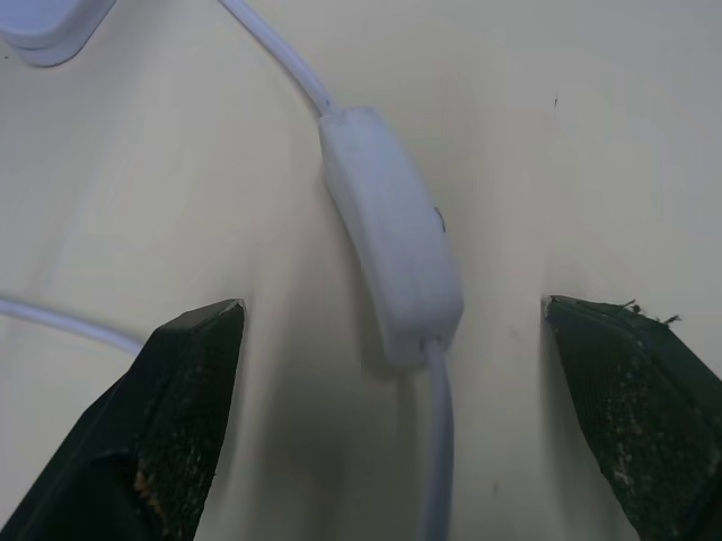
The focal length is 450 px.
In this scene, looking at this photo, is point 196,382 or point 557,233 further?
point 557,233

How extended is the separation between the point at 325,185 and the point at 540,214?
0.06 meters

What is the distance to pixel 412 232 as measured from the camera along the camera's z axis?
0.288ft

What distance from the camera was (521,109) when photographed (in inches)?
5.01

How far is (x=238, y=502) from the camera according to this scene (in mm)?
96

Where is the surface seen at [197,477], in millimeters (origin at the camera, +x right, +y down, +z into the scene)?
(-26, 32, 69)

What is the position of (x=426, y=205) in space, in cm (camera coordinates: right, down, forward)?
(1.3, -1.4, 9.0)

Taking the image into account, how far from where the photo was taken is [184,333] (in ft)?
0.25

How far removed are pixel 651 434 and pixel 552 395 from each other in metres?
0.03

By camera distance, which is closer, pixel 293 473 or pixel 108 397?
pixel 108 397

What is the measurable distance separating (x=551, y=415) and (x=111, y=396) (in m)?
0.09

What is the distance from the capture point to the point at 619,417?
0.240ft

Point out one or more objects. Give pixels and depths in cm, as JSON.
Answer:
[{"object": "switch", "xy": [395, 248], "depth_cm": 8.7}]

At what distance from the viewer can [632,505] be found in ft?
0.23

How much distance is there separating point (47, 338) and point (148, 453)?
0.08 meters

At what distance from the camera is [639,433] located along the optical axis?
0.226 ft

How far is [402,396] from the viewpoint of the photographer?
0.10 m
